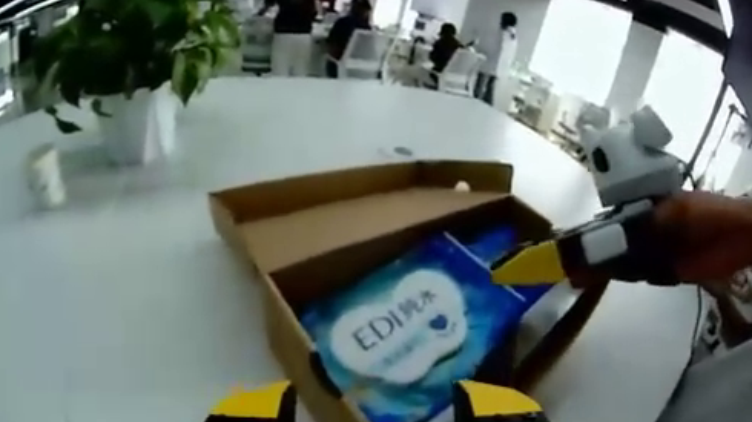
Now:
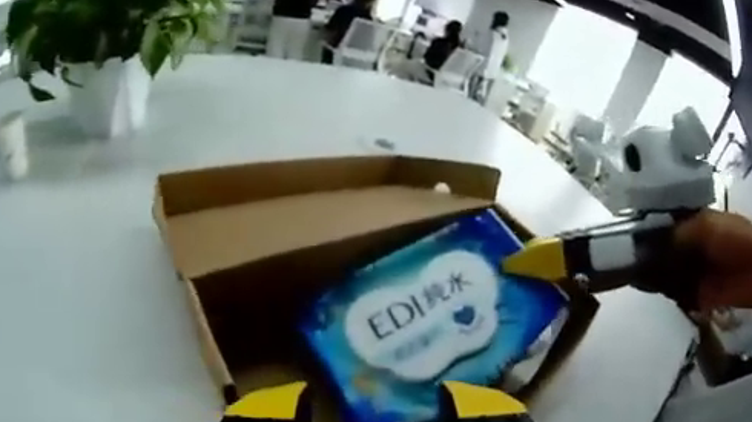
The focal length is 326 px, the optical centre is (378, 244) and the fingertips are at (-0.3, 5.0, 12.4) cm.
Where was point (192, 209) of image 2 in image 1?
[253, 218]
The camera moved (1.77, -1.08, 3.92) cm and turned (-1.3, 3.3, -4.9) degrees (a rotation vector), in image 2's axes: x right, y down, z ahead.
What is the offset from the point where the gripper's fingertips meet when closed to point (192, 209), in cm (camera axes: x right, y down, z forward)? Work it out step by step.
In image 1: (253, 218)
Lens distortion: too large to triangulate
Estimated depth ≈ 27.0 cm
Right of the camera ≈ -17.5 cm
Down from the camera ≈ -3.3 cm
Offset = (right, down, depth) - fingertips = (-17.5, -3.3, 27.0) - (-0.3, 5.0, 12.4) = (-17.2, -8.3, 14.6) cm
Would closing now pinch that exact spot? no
